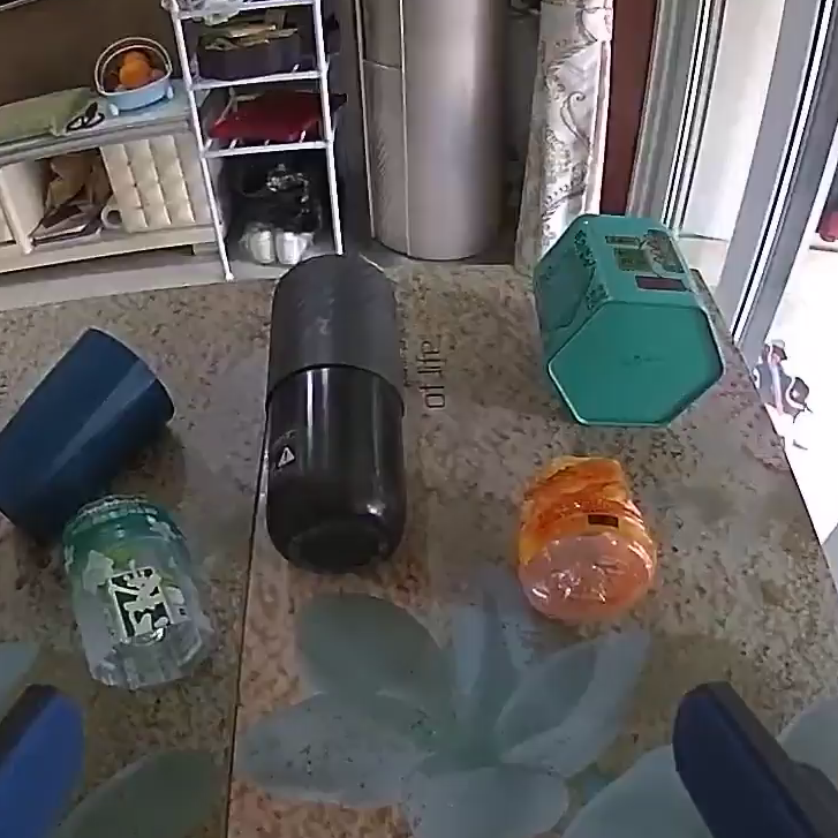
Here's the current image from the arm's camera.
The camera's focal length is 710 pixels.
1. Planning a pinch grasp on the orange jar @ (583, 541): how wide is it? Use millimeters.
The orange jar @ (583, 541): about 63 millimeters.
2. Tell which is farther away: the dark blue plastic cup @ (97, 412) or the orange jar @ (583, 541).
I'd go with the dark blue plastic cup.
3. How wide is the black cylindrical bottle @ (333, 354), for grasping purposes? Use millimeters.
It's about 70 millimeters across.
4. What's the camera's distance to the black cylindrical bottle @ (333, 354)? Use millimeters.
The camera is 364 millimeters from the black cylindrical bottle @ (333, 354).
